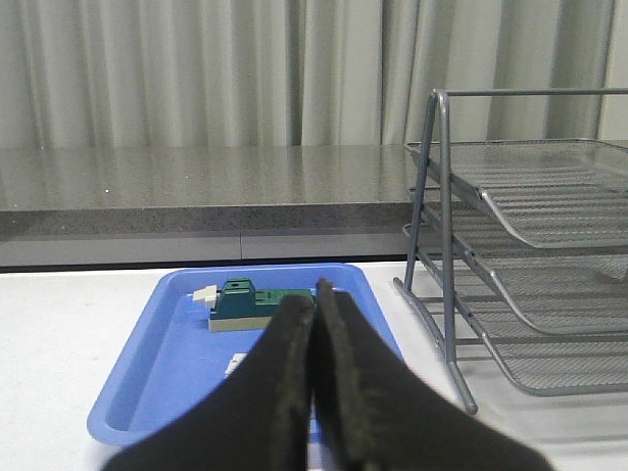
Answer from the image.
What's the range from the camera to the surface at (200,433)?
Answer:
2.6in
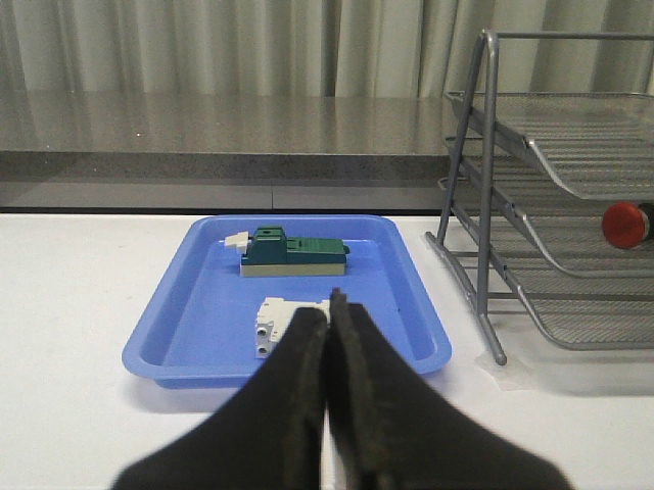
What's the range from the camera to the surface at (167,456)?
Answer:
2.5in
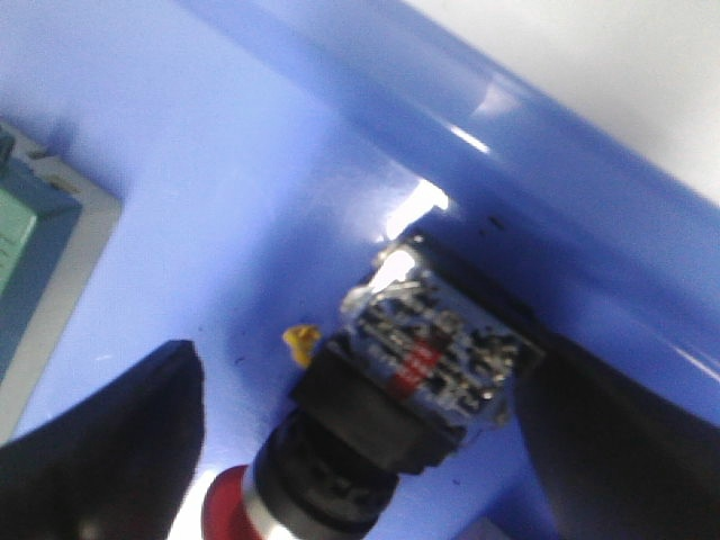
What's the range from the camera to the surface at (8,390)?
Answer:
6.1in
